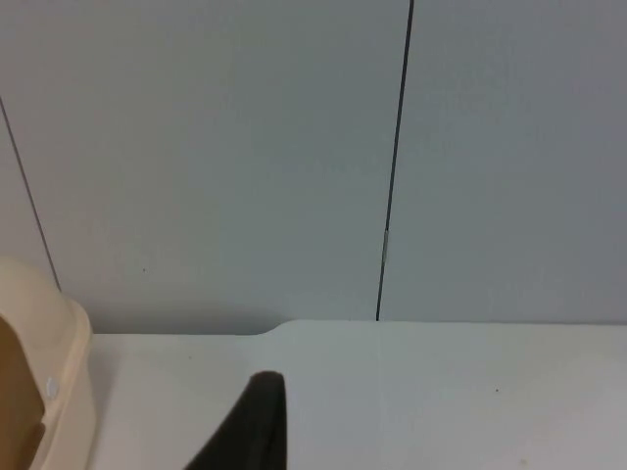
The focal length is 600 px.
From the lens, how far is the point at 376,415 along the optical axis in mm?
628

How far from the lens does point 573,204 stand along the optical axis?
62.7 cm

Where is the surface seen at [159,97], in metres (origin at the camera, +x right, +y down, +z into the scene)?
(-0.142, -0.143, 0.554)

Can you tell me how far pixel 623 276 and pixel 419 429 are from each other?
11.86 inches

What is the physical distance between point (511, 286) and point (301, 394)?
27.6 centimetres

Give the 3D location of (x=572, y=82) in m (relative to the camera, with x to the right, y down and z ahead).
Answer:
(0.234, -0.153, 0.542)

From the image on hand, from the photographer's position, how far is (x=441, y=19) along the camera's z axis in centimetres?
50.6

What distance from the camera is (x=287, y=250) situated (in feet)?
2.199

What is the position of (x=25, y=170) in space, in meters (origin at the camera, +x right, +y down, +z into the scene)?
(-0.289, -0.082, 0.609)

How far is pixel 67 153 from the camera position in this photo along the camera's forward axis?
23.42 inches

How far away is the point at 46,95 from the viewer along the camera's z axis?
0.556 metres

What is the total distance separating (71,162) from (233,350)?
273mm

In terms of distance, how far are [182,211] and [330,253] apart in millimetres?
168

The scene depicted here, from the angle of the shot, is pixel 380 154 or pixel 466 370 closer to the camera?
pixel 380 154

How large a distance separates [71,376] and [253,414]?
455 mm

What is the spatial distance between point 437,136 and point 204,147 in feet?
0.745

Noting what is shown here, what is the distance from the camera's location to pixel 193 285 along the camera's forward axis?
2.317ft

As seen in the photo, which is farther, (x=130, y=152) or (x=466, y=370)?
(x=466, y=370)

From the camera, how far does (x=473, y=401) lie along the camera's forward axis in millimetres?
644

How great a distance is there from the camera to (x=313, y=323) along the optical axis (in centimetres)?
74.0

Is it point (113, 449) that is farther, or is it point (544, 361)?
point (544, 361)
